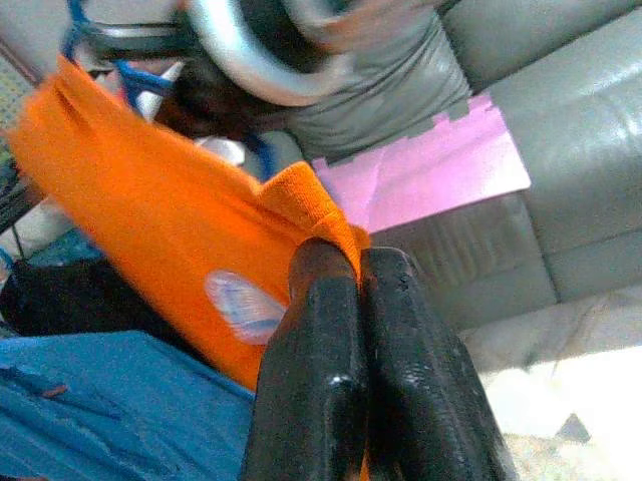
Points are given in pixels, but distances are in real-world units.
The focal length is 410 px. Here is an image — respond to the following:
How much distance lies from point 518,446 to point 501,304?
269 mm

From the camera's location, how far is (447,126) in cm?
91.7

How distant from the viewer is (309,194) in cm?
8.7

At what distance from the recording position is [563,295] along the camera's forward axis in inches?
32.66

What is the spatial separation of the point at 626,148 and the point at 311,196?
730mm

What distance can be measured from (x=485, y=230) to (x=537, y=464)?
435 mm

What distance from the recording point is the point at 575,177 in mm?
655

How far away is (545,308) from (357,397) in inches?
36.97

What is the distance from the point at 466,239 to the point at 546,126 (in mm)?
252

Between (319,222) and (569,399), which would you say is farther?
(569,399)

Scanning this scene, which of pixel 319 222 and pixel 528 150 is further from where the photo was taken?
pixel 528 150

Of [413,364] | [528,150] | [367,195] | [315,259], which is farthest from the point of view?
[367,195]

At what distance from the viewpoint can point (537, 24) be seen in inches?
36.03

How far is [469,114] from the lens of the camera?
90.3 cm

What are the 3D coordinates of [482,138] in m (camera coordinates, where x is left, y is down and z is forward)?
(-0.310, -0.202, 0.798)

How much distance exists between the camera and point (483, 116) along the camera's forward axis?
86.9cm

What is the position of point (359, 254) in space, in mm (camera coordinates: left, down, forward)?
(-7, 3, 84)

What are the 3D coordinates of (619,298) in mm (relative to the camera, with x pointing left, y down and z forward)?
(-610, 118, 834)

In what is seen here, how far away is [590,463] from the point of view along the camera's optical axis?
2.276 feet

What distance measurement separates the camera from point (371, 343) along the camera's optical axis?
64mm

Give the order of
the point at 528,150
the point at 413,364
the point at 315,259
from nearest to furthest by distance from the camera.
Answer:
the point at 413,364 < the point at 315,259 < the point at 528,150

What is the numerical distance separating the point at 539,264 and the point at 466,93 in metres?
0.525

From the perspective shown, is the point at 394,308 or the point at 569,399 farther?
the point at 569,399
